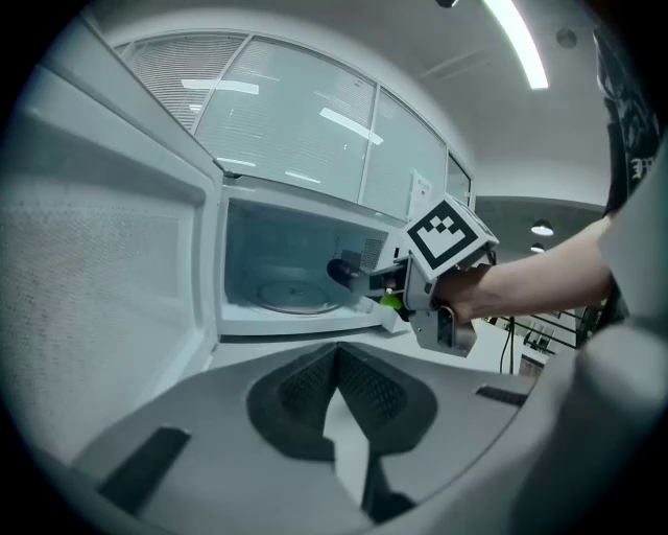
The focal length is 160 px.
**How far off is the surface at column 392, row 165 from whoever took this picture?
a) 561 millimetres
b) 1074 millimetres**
b

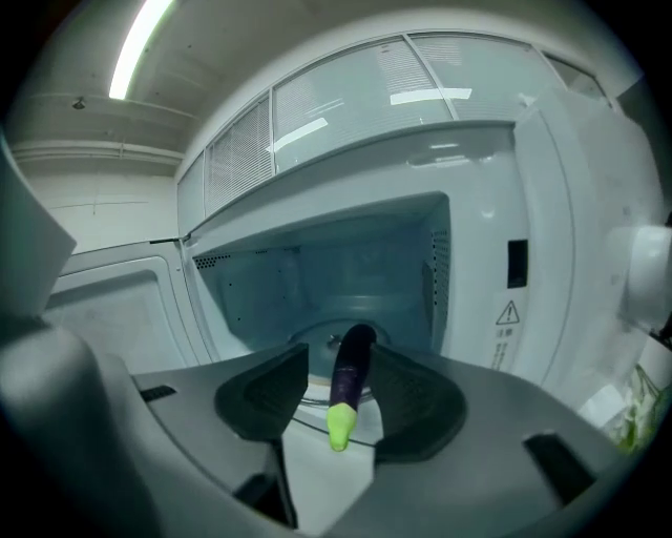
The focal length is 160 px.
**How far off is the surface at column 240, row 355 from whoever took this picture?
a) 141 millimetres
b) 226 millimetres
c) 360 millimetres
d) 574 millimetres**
b

